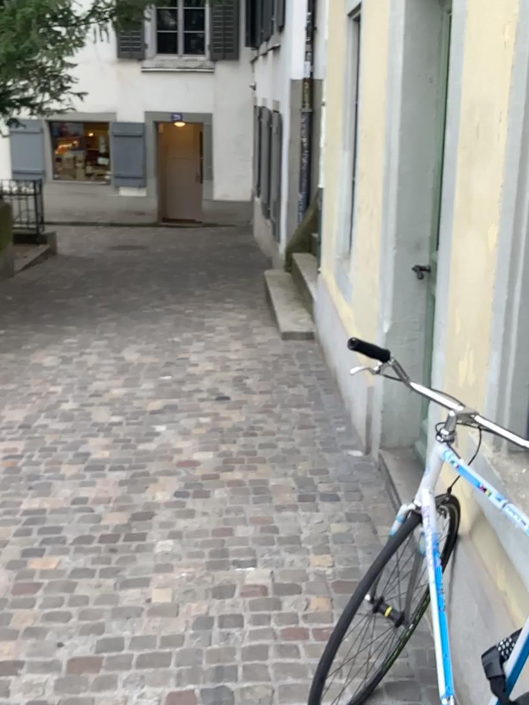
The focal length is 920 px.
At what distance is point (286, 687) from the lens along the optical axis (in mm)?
2550

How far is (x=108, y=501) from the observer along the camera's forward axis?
394 cm

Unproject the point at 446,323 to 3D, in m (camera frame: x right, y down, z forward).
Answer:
(0.54, -0.09, 2.77)

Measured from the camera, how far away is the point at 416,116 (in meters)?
3.84

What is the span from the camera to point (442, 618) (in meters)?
2.52

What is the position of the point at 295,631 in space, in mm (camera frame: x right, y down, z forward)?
(94, 861, 2845)

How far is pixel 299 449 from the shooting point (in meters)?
4.49

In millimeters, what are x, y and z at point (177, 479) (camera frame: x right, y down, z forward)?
(-391, 576, 4165)

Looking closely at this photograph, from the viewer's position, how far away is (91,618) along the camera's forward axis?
2942mm

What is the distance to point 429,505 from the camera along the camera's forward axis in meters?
2.26

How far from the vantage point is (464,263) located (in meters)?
2.70

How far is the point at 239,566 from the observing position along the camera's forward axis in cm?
329
